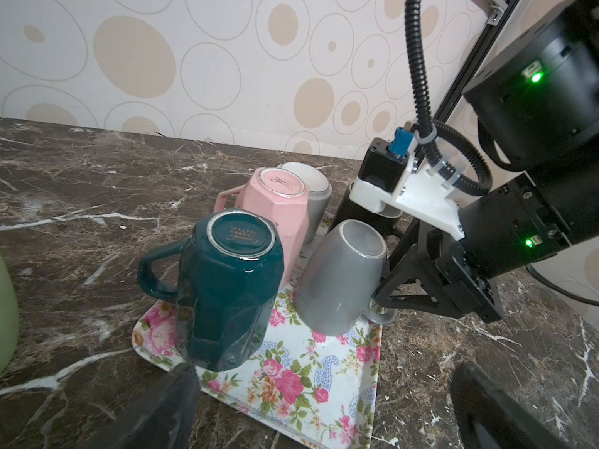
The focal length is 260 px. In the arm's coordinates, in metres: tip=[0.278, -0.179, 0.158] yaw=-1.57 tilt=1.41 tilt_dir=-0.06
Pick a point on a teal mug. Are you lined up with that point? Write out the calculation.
Teal mug: pixel (230, 265)
Going straight down, the gripper lands: below the image
Offset right in the image ≈ -0.048 m
Offset up in the image ≈ 0.076 m
Image right, in the arm's axes = (cos(yaw), sin(yaw)) = (cos(-1.57), sin(-1.57)) = (0.001, -1.000)
Image up, in the arm's axes = (-sin(yaw), cos(yaw)) = (1.000, 0.001)
Move = offset right × image right + offset up × image up = -0.048 × (0.001, -1.000) + 0.076 × (1.000, 0.001) = (0.076, 0.048) m
New position = tip + move = (0.278, -0.179) + (0.076, 0.048) = (0.354, -0.131) m
Distance to move = √(0.076² + 0.048²) = 0.090 m
Lined up (within 0.02 m)? 0.090 ≥ 0.02, so no
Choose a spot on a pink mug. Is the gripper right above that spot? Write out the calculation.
Pink mug: pixel (274, 195)
Going straight down, the gripper lands: below the image
Offset right in the image ≈ -0.033 m
Offset up in the image ≈ 0.163 m
Image right, in the arm's axes = (cos(yaw), sin(yaw)) = (cos(-1.57), sin(-1.57)) = (0.001, -1.000)
Image up, in the arm's axes = (-sin(yaw), cos(yaw)) = (1.000, 0.001)
Move = offset right × image right + offset up × image up = -0.033 × (0.001, -1.000) + 0.163 × (1.000, 0.001) = (0.163, 0.033) m
New position = tip + move = (0.278, -0.179) + (0.163, 0.033) = (0.441, -0.146) m
Distance to move = √(0.163² + 0.033²) = 0.166 m
Lined up (within 0.02 m)? 0.166 ≥ 0.02, so no
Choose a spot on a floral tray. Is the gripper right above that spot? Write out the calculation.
Floral tray: pixel (302, 386)
Going straight down, the gripper lands: below the image
Offset right in the image ≈ 0.036 m
Offset up in the image ≈ 0.067 m
Image right, in the arm's axes = (cos(yaw), sin(yaw)) = (cos(-1.57), sin(-1.57)) = (0.001, -1.000)
Image up, in the arm's axes = (-sin(yaw), cos(yaw)) = (1.000, 0.001)
Move = offset right × image right + offset up × image up = 0.036 × (0.001, -1.000) + 0.067 × (1.000, 0.001) = (0.067, -0.036) m
New position = tip + move = (0.278, -0.179) + (0.067, -0.036) = (0.345, -0.215) m
Distance to move = √(0.067² + (-0.036)²) = 0.076 m
Lined up (within 0.02 m)? 0.076 ≥ 0.02, so no
